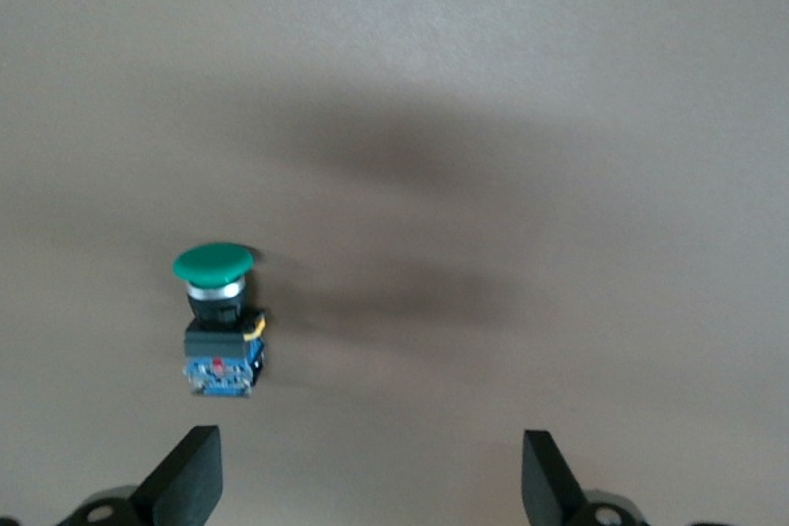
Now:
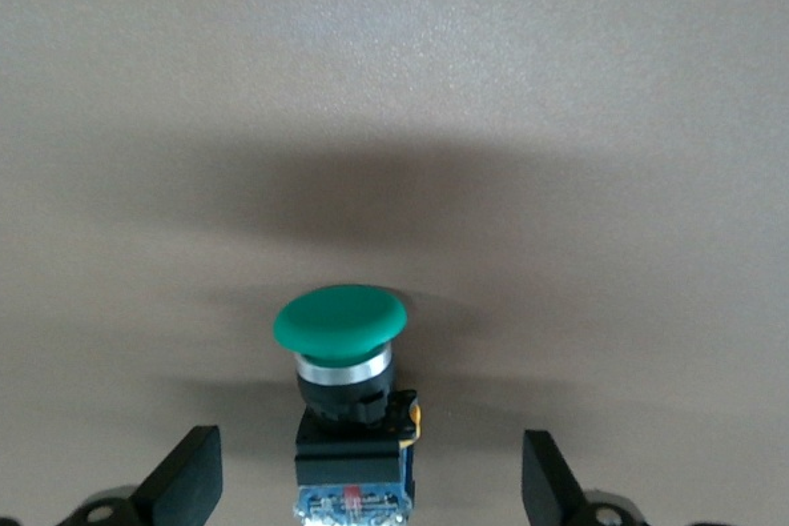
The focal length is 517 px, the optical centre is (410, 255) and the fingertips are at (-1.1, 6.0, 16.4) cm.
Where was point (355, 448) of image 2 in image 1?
[219, 337]
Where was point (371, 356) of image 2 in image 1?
[228, 285]
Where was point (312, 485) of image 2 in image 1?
[193, 357]
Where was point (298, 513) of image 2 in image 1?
[186, 373]
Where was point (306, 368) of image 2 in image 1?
[190, 289]
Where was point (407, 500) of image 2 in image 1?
[249, 370]
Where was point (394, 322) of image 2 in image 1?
[243, 266]
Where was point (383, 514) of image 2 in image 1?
[236, 377]
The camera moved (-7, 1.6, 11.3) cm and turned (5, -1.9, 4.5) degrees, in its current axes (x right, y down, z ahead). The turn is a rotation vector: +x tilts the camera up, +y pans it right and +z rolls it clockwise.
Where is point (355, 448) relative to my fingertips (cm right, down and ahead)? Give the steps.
In image 1: (219, 337)
Lens distortion: small
Corrected for the turn = (219, 337) rotated by (-5, 1.9, -4.5) degrees = (244, 397)
Shift in x = 244 - 355 = -111 px
Pixels from centre = 244 - 410 = -166 px
Depth = (focal length * move right - pixels from centre * move ahead) / shift = (517 * (-7) - (-166) * 11.3) / (-111) = (-3619 - (-1875.8)) / (-111) = -1743.2 / (-111) = 15.7 cm
Right of the camera = (x - centre x) * depth / focal length = (355 - 410) * 15.7 / 517 = -1.7 cm
Down from the camera = (y - centre y) * depth / focal length = (448 - 255) * 15.7 / 517 = 5.9 cm
Offset = (right, down, depth) - fingertips = (-1.7, 5.9, 15.7) - (-1.1, 6.0, 16.4) = (-0.6, -0.1, -0.7) cm
If I closed now, would that point be between the fingertips? yes
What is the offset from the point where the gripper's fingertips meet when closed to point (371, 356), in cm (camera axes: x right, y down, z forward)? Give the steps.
In image 1: (228, 285)
Lens distortion: small
Corrected for the turn = (228, 285) rotated by (-5, 1.9, -4.5) degrees = (250, 344)
Shift in x = 250 - 371 = -121 px
Pixels from centre = 250 - 410 = -160 px
Depth = (focal length * move right - pixels from centre * move ahead) / shift = (517 * (-7) - (-160) * 11.3) / (-121) = (-3619 - (-1808)) / (-121) = -1811 / (-121) = 15.0 cm
Right of the camera = (x - centre x) * depth / focal length = (371 - 410) * 15.0 / 517 = -1.1 cm
Down from the camera = (y - centre y) * depth / focal length = (356 - 255) * 15.0 / 517 = 2.9 cm
Offset = (right, down, depth) - fingertips = (-1.1, 2.9, 15.0) - (-1.1, 6.0, 16.4) = (0.0, -3.1, -1.4) cm
If I closed now, would that point be between the fingertips? no
